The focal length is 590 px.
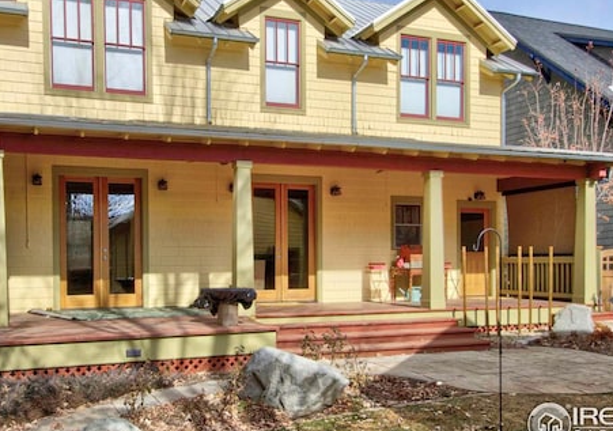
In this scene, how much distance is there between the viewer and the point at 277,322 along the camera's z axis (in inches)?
374

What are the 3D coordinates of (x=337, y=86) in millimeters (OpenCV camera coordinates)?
(612, -2550, 11549)

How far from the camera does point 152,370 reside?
25.1ft

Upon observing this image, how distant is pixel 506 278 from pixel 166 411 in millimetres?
9971

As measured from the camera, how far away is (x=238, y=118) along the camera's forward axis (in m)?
10.8

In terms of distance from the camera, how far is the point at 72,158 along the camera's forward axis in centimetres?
983

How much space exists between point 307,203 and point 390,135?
2.17 metres

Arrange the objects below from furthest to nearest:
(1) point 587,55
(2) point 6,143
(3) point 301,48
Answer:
(1) point 587,55 > (3) point 301,48 > (2) point 6,143

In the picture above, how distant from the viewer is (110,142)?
843cm

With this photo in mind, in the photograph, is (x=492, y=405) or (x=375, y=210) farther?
(x=375, y=210)

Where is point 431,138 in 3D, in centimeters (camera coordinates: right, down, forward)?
(255, -160, 1223)

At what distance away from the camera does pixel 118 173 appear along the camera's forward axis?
400 inches

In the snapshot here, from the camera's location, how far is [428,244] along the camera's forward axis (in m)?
10.6

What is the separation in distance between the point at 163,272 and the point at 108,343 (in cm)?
295

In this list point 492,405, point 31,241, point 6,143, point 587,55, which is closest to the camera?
point 492,405

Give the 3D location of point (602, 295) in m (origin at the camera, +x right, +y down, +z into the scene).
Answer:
(6.35, 1.70, 13.35)

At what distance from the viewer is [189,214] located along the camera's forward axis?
10630mm

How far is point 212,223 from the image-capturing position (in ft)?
35.6

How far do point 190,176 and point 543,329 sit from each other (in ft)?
23.6

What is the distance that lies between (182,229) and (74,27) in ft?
12.9

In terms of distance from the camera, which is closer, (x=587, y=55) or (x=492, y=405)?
(x=492, y=405)

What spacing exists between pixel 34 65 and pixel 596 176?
10.5 m

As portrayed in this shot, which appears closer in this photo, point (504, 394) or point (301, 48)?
point (504, 394)
